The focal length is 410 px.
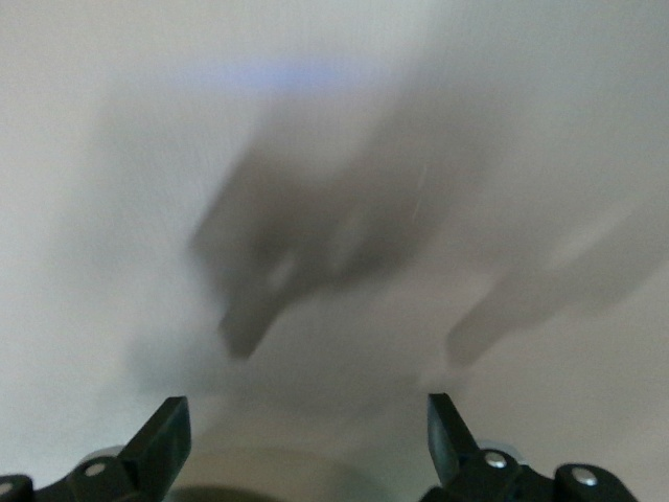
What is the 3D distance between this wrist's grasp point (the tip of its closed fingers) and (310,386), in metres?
0.019

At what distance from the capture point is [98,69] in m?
0.122

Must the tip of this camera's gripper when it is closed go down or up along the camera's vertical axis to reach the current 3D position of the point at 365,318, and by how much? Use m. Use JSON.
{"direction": "up", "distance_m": 0.033}

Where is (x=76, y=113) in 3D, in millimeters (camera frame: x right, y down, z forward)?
(-84, -45, 129)

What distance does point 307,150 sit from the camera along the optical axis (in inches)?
5.13

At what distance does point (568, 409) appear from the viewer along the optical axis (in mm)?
180

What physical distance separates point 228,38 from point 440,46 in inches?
2.38

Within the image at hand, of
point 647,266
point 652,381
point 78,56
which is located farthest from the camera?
point 652,381

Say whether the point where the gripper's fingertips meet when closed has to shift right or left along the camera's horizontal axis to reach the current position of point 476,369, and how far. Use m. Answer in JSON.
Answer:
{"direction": "right", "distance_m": 0.070}

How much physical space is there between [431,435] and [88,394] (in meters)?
0.163

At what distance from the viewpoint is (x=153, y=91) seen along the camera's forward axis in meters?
0.124

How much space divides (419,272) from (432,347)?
3.7 centimetres

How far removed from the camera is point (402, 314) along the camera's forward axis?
0.526 feet

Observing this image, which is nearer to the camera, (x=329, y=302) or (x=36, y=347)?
(x=329, y=302)

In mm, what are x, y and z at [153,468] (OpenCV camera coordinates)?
(-55, 64, 119)

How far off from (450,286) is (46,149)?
5.90 inches

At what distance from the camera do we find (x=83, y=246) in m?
0.154

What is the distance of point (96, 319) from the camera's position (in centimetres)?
17.1

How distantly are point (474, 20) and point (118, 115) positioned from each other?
11.1cm

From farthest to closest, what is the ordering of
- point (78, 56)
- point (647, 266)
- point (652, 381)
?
point (652, 381) → point (647, 266) → point (78, 56)

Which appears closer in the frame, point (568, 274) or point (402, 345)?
point (568, 274)

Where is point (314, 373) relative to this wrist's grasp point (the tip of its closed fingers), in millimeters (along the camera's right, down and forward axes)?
(1, -6, 15)

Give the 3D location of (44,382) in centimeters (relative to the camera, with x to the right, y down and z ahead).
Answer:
(-14.1, 6.2, 19.2)

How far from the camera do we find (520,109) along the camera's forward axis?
120mm

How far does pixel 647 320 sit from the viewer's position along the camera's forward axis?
153 mm

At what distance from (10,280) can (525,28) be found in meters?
0.206

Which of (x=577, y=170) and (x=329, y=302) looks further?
(x=329, y=302)
